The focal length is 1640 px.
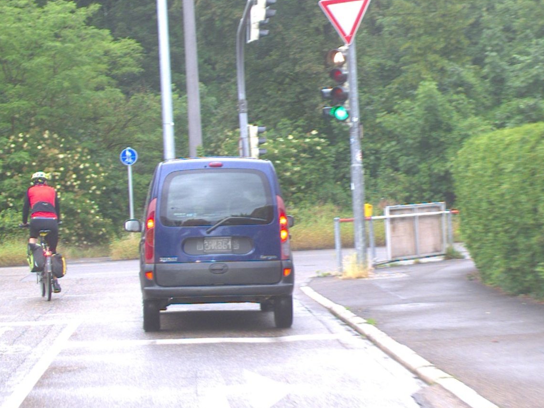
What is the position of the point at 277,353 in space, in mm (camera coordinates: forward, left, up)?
(15121, -56, -1369)

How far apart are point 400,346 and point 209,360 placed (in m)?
1.73

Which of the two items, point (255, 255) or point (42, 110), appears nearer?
point (255, 255)

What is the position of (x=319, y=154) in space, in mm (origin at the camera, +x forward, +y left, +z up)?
(49870, -1440, 1482)

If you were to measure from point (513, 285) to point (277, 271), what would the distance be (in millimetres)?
4299

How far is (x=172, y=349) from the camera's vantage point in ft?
51.4

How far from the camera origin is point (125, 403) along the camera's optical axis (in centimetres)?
1185

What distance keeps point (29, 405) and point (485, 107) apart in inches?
1489

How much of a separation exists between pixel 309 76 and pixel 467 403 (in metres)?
42.8

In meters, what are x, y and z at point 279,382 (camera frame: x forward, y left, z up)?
(13.00, -0.06, -1.41)

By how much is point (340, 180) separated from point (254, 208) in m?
33.0

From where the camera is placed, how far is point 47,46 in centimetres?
4688

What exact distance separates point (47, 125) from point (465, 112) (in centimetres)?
1216

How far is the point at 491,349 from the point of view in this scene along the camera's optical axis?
14.2 m

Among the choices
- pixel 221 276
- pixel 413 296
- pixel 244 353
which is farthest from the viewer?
pixel 413 296

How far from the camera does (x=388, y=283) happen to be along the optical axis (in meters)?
23.5

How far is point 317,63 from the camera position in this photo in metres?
51.0

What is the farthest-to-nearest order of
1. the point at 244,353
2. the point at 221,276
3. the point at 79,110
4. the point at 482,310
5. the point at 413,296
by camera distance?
the point at 79,110, the point at 413,296, the point at 482,310, the point at 221,276, the point at 244,353

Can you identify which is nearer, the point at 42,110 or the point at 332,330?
the point at 332,330

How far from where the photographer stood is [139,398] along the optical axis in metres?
11.9

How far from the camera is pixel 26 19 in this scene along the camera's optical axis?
1834 inches

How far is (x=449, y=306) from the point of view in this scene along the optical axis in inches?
749

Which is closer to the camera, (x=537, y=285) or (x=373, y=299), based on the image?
(x=537, y=285)
